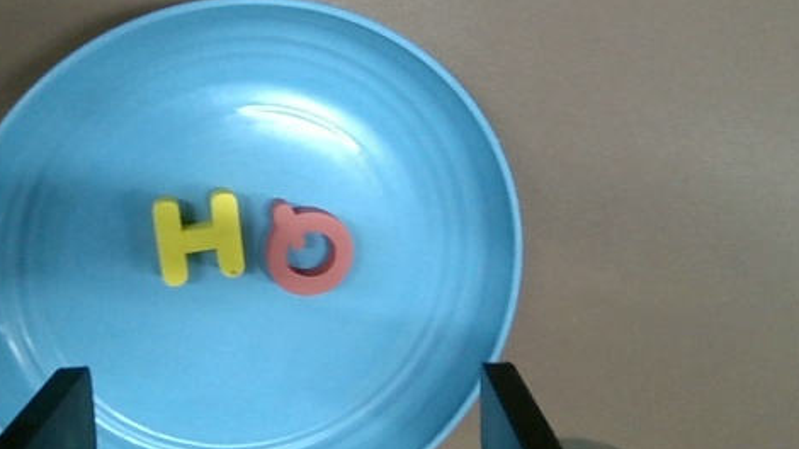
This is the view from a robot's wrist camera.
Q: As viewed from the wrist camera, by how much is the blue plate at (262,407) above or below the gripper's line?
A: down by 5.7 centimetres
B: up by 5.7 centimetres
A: A
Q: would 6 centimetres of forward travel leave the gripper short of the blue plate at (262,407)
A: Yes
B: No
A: A
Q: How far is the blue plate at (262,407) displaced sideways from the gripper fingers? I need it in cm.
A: Left by 1.5 centimetres.
